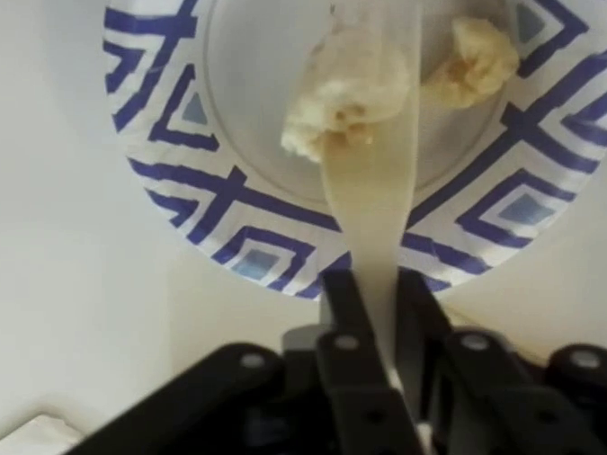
What's the distance from my viewpoint to point (x=420, y=290) in millimetres?
Approximately 157 millimeters

Of point (x=172, y=440) and point (x=584, y=177), which has the smaller depth?
Point (x=172, y=440)

what's the real distance the pale morsel @ (x=322, y=111) to the fork @ (x=371, y=190)
[millimetres]
Approximately 27 millimeters

the pale morsel @ (x=322, y=111) vs point (x=28, y=264), which is further away
Point (x=28, y=264)

camera to point (x=599, y=93) distance pls
[millimetres]
Approximately 190 millimeters

What's the z-distance of the fork @ (x=371, y=190) from the camera in millimetres?
Approximately 177 millimeters

